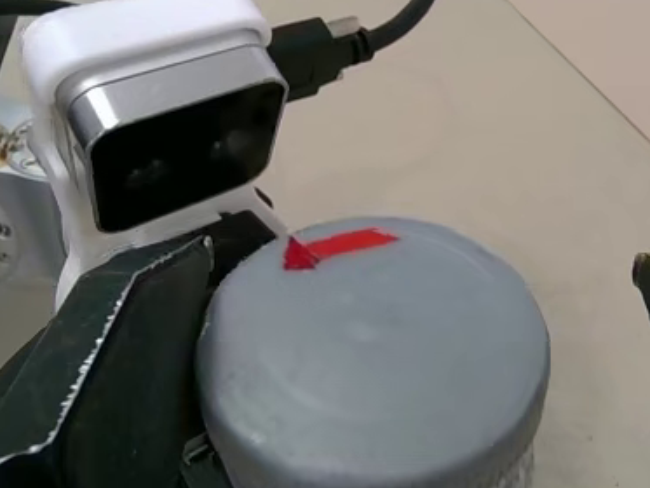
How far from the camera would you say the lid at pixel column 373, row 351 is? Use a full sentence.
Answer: The depth at the lid at pixel column 373, row 351 is 9 cm.
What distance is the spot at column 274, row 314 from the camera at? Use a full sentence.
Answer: From the viewpoint of this photo, the spot at column 274, row 314 is 9 cm away.
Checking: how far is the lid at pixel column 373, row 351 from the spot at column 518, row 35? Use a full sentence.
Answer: distance from the lid at pixel column 373, row 351 to the spot at column 518, row 35 is roughly 51 cm
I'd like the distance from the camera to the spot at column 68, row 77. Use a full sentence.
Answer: In camera coordinates, the spot at column 68, row 77 has a depth of 12 cm.
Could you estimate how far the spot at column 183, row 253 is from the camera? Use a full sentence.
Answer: The estimated depth of the spot at column 183, row 253 from the camera is 9 cm.
